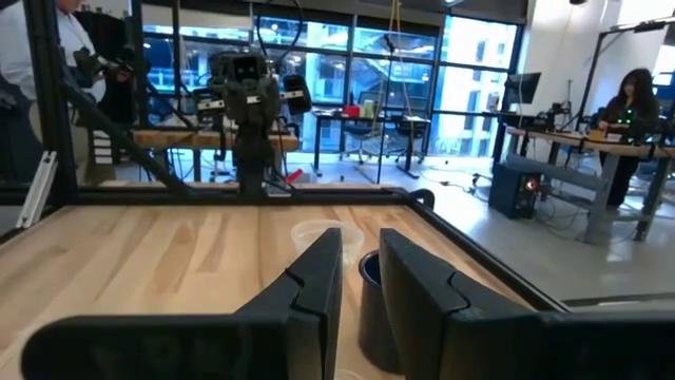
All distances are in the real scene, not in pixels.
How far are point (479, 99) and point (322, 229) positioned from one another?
192.04 inches

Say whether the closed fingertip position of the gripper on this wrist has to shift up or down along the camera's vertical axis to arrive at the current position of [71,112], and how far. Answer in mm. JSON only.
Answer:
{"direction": "up", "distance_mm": 164}

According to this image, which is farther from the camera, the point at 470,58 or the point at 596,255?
the point at 470,58

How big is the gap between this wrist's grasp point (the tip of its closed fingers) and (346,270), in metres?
0.41

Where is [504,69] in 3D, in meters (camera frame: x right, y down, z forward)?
(2.341, -1.655, 4.726)

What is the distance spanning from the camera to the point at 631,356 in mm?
37

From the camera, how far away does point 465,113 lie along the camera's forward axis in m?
4.76

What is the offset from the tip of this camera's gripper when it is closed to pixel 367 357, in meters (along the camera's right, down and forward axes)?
(0.021, 0.149, 0.230)

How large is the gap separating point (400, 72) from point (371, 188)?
3.98 meters

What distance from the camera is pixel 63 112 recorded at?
2.071ft

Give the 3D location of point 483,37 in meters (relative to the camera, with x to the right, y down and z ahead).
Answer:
(1.989, -2.033, 4.587)

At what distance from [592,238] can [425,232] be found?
2962 millimetres

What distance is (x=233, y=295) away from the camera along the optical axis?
1.394ft

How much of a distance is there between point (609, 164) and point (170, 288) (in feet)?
11.14

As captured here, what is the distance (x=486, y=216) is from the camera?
3.31m

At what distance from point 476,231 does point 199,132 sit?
7.660 feet

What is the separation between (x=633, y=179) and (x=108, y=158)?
4213mm

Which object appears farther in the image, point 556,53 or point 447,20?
point 447,20

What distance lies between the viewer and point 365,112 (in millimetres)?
4314

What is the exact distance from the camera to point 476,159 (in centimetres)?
496.0

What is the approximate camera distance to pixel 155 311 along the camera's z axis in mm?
383

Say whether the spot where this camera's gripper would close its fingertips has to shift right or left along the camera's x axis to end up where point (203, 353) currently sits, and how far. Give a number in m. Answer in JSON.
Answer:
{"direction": "left", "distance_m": 0.025}

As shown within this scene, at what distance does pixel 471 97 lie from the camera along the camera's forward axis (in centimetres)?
475.5

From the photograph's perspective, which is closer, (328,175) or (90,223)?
(90,223)

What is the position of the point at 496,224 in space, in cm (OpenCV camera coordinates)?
(147.0, 32.7, 313.4)

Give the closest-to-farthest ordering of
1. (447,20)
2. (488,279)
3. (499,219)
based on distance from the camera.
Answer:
(488,279) → (499,219) → (447,20)

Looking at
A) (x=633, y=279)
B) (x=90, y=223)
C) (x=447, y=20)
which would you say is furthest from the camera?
(x=447, y=20)
